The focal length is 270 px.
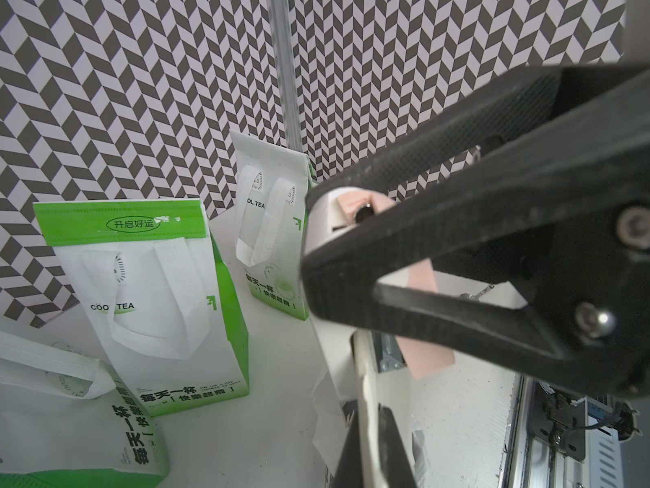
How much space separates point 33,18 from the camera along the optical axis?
1.336ft

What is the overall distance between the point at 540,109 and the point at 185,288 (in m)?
0.284

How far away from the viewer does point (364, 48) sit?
0.595 metres

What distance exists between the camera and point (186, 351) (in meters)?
0.291

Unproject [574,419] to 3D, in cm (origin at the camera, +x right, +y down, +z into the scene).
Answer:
(34.0, 22.4, 31.7)

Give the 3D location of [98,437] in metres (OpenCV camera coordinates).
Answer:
(-0.214, 0.173, 0.278)

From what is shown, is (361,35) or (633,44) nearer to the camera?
(633,44)

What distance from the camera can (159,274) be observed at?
0.282m

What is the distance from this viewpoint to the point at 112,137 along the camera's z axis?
500 millimetres

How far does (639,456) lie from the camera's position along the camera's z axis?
0.965 feet

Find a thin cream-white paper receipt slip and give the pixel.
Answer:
(365, 380)

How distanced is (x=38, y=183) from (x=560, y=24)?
797mm

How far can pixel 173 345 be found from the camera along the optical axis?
0.291 m

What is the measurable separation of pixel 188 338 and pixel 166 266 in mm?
75

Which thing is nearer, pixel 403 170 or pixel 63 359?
pixel 403 170

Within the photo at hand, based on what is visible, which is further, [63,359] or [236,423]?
[236,423]

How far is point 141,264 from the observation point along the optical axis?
275 mm

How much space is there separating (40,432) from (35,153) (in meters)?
0.364
